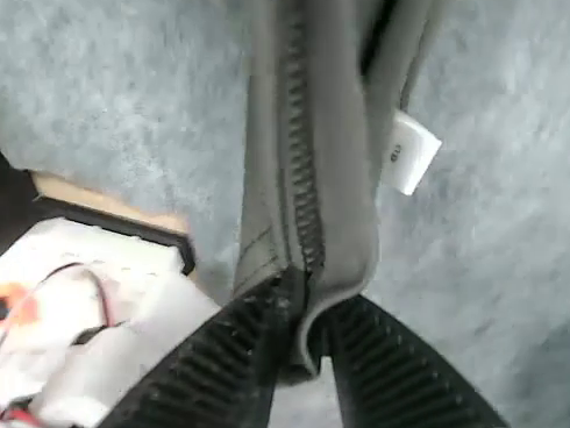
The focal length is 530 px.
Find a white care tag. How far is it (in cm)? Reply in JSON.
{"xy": [408, 155], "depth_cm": 17.1}
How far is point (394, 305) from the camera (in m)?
0.237
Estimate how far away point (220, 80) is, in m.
0.194
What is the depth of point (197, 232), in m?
0.218
